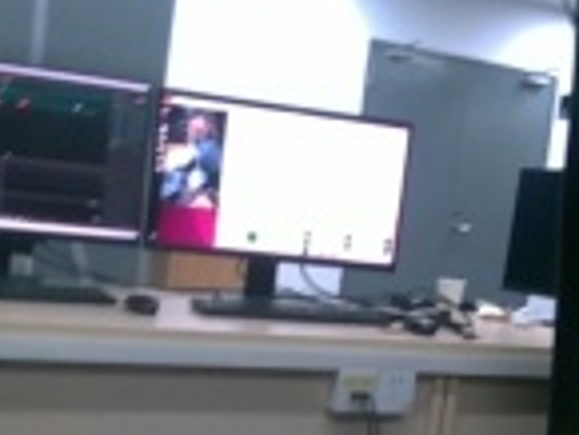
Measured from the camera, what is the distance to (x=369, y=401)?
5.422ft

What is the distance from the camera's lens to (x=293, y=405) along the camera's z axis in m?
1.62

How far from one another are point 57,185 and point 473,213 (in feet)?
12.53

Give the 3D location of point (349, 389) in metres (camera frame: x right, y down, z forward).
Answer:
(0.114, 0.329, 1.636)

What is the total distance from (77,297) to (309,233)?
21.36 inches

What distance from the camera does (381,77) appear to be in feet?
16.38

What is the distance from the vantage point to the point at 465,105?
17.081 feet

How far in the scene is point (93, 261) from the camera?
2.27 meters

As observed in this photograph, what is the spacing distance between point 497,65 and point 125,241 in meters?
3.90

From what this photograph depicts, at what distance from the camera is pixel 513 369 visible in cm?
177.1

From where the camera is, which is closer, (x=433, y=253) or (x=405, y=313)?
(x=405, y=313)

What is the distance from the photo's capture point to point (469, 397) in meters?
1.75

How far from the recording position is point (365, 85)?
194.87 inches

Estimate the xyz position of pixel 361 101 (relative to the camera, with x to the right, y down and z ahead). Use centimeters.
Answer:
(40.0, -63.5, 494.5)

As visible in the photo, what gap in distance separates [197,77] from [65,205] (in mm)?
2768

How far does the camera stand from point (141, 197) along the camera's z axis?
1.86 meters

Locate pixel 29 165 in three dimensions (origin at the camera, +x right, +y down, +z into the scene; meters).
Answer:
(-0.532, -0.103, 1.787)

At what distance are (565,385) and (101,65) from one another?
1.35 m

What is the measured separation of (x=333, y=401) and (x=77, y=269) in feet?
2.74

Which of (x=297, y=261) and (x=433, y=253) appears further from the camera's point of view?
(x=433, y=253)
